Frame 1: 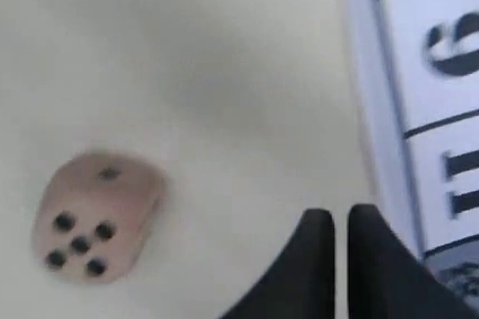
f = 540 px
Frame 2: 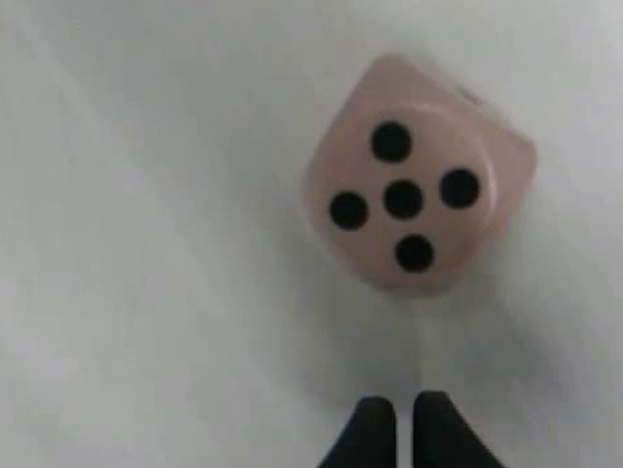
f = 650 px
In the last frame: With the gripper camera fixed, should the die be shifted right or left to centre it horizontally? Left.
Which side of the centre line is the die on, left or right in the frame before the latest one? Left.
